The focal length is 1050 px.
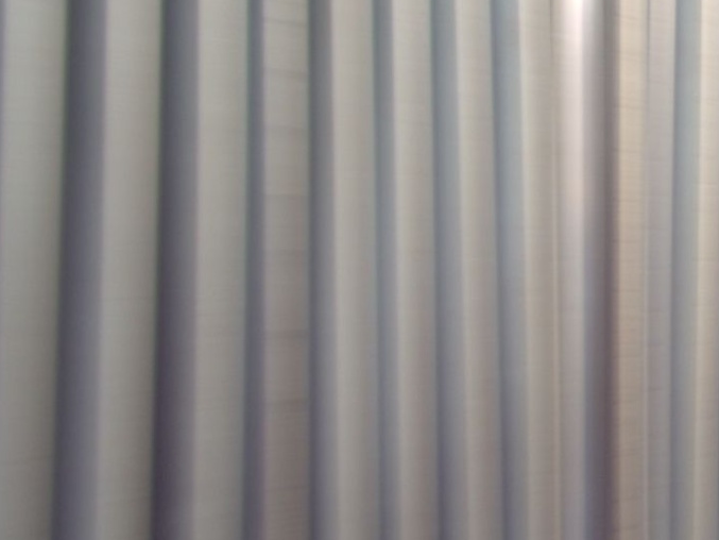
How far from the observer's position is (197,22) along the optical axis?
111 cm

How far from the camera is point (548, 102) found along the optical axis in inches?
47.2

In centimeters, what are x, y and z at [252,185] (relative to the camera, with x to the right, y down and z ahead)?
(-10, -8, 106)

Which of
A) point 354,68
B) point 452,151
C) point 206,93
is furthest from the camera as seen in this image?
point 452,151

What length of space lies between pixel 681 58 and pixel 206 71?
640 mm

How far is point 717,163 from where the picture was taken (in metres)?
1.34

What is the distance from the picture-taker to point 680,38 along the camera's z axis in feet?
4.51

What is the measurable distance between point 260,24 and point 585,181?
43 cm

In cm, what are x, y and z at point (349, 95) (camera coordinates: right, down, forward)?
(-1, -17, 110)

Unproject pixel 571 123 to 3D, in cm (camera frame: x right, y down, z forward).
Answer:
(25, -17, 126)

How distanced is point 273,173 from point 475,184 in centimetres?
25

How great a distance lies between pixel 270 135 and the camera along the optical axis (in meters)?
1.10

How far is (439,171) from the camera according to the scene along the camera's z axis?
1.17 meters

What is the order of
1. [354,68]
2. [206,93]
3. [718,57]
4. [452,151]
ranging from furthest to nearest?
[718,57] → [452,151] → [206,93] → [354,68]

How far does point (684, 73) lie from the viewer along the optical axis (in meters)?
1.39

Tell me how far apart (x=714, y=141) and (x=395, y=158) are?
1.72ft

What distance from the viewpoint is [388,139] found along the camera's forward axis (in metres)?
1.09

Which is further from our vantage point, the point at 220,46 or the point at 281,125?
the point at 281,125

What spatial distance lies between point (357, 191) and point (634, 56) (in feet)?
1.41

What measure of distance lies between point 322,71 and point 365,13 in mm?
78

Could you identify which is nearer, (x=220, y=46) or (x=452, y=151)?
(x=220, y=46)

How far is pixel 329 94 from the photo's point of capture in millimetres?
1092

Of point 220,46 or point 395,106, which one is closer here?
point 220,46
